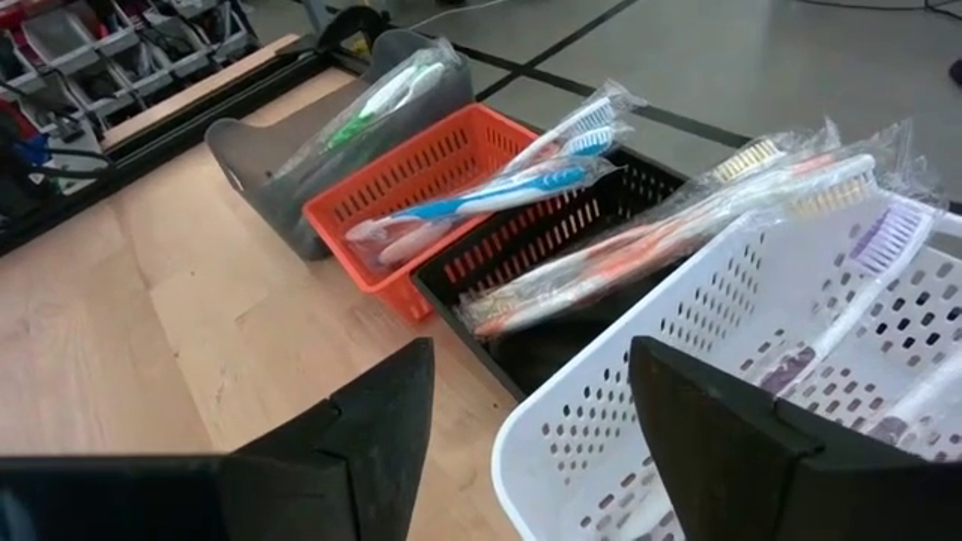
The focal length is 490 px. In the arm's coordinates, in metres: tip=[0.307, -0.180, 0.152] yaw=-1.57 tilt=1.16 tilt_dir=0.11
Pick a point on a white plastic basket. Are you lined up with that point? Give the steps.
White plastic basket: pixel (695, 328)
Spot straight below the gripper: below the image
Error right in the image ~ 0.062 m
Error up in the image ~ 0.073 m
Image right, in the arm's axes = (cos(yaw), sin(yaw)) = (cos(-1.57), sin(-1.57)) = (0.001, -1.000)
Image up, in the arm's axes = (-sin(yaw), cos(yaw)) = (1.000, 0.001)
Move = error right * image right + error up * image up = 0.062 * (0.001, -1.000) + 0.073 * (1.000, 0.001) = (0.073, -0.062) m
Target = tip + move = (0.307, -0.180) + (0.073, -0.062) = (0.380, -0.242) m
Distance to move = sqrt(0.073**2 + (-0.062)**2) = 0.096 m
Lined up (within 0.02 m)? 0.096 >= 0.02, so no
